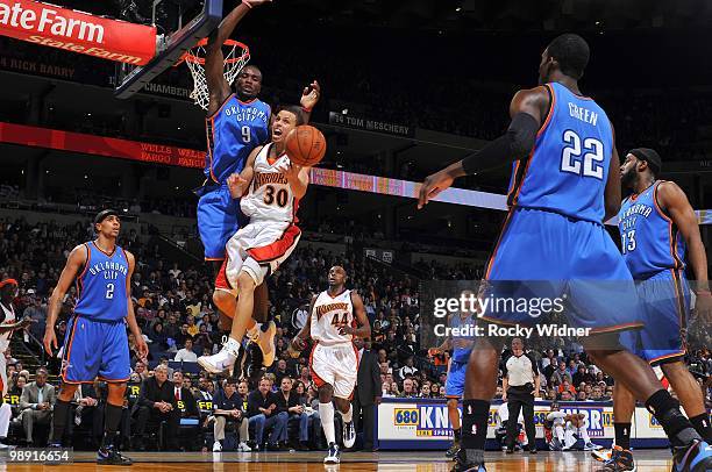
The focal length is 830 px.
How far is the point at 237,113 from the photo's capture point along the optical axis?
6.02m

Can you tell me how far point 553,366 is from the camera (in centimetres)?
1872

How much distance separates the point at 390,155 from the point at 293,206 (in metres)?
26.3

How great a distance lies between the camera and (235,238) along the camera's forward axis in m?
5.86

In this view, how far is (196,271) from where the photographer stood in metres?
22.5

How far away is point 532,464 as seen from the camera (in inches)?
336

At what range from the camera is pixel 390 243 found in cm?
3080

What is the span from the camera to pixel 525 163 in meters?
3.98

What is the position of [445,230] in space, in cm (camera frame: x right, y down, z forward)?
(394, -23, 3697)

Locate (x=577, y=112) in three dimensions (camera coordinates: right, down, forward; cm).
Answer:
(106, -59, 400)

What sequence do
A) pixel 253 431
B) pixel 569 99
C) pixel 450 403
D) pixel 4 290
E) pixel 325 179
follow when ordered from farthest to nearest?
pixel 325 179, pixel 253 431, pixel 450 403, pixel 4 290, pixel 569 99

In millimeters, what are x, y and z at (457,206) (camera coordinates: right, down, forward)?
(4357, -1270, 35719)

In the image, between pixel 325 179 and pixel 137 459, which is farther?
pixel 325 179

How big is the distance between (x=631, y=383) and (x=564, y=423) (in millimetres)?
11402

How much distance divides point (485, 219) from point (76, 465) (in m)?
30.5

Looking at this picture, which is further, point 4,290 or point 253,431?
point 253,431

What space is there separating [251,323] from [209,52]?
1923 millimetres

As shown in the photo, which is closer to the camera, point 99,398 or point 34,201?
point 99,398

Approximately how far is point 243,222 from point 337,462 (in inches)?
132

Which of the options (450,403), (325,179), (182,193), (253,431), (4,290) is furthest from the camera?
(182,193)

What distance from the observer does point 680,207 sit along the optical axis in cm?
575

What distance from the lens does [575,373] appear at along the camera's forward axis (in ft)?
64.4

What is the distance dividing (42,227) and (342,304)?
15363 mm
